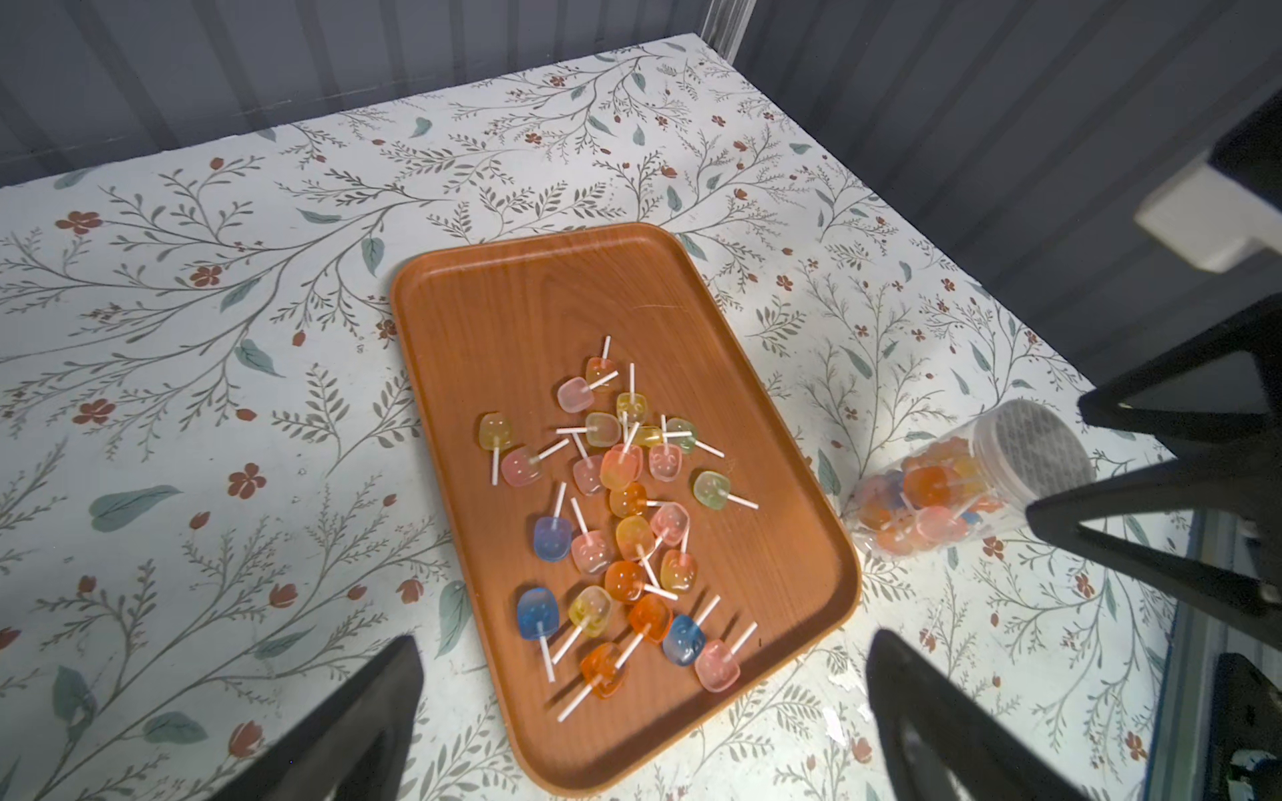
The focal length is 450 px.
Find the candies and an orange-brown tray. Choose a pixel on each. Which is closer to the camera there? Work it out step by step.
Candies: at (625, 512), depth ≈ 26.9 cm
Orange-brown tray: at (529, 312), depth ≈ 31.8 cm
Comparison: 26.9 < 31.8
Closer to the camera: candies
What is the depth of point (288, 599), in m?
0.215
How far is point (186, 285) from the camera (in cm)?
26.8
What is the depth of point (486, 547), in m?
0.244
